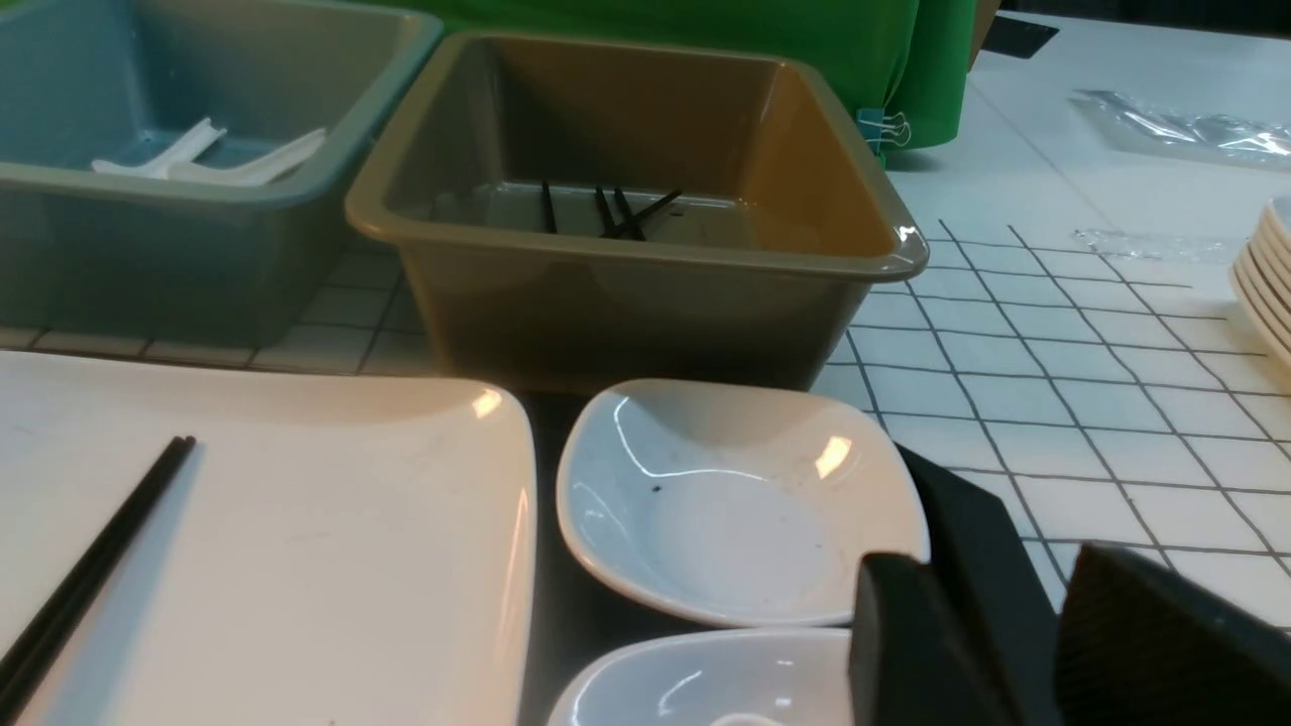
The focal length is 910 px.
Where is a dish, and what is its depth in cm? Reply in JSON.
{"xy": [732, 485], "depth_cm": 37.4}
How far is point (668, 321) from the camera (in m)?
0.381
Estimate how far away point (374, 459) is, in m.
0.364
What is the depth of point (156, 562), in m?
0.312
